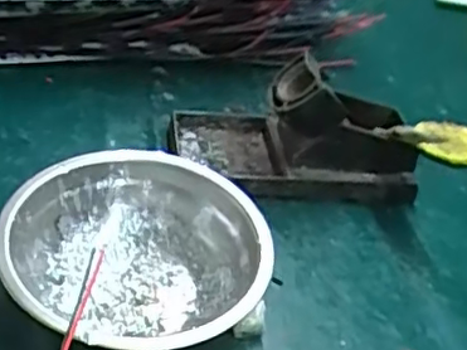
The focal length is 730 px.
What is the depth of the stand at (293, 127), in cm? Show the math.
Edges: (167, 136), (418, 153)
True size ≈ 15.7 cm
Size in the image = √((418 - 167)² + (153 - 136)²) = 252 px
Distance = focal length · true size / size in the image = 730 · 15.7 / 252 = 45.5 cm
